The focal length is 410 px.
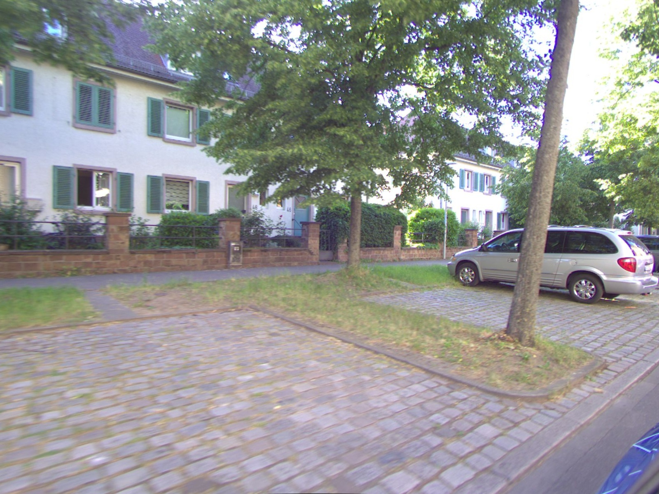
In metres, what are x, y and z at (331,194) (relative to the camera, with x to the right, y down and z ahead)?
(0.04, -1.06, 8.53)

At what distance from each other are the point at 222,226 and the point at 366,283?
5206mm

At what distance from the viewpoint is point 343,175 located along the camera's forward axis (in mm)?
8585

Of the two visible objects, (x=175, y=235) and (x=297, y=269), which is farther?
(x=297, y=269)

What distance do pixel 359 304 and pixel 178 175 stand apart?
10.8 m

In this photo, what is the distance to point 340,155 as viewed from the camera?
28.9ft

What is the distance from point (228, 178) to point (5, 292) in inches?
427

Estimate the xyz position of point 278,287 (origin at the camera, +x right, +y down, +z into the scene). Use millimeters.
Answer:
(-1122, 843, 8889)

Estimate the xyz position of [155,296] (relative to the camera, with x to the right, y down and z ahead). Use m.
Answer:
(-3.19, 0.87, 7.42)

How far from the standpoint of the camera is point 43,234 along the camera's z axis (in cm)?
1130

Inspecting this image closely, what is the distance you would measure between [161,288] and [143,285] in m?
0.42

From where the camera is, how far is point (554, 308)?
850 centimetres

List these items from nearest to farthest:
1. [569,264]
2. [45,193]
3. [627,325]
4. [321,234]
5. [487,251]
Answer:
[627,325]
[569,264]
[487,251]
[45,193]
[321,234]

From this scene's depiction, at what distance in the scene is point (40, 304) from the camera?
6108 mm

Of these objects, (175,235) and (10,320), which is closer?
(10,320)

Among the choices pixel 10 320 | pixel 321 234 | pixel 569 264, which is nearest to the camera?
pixel 10 320

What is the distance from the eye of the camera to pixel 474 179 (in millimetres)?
30214

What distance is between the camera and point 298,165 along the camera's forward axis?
8.97 meters

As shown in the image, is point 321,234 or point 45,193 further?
point 321,234

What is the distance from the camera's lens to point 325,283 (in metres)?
10.2

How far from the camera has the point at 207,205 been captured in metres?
16.4

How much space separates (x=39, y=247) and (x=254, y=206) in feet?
21.8

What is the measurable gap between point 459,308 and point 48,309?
7.18 metres
